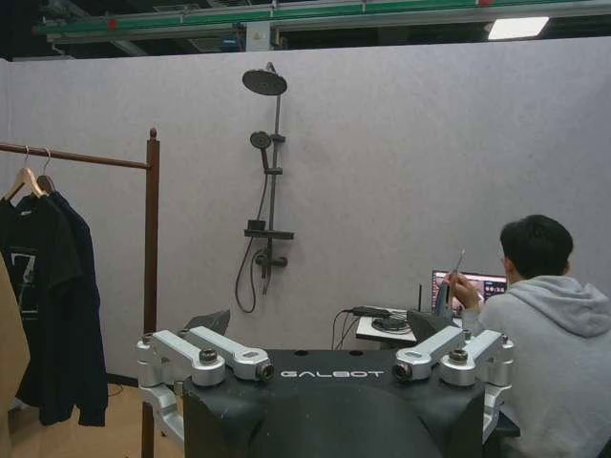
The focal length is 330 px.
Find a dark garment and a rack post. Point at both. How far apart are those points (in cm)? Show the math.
Dark garment: pixel (36, 245), depth: about 99.8 cm
Rack post: pixel (151, 219), depth: about 139.4 cm
Offset in the image plane: about 18.6 cm
Depth offset = 139.4 - 99.8 = 39.6 cm
Straight-line distance = sqrt(offset in the image plane^2 + depth offset^2) = sqrt(18.6^2 + 39.6^2) = 43.8 cm
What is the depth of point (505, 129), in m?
1.799
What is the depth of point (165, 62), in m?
2.158
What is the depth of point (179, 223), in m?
2.183
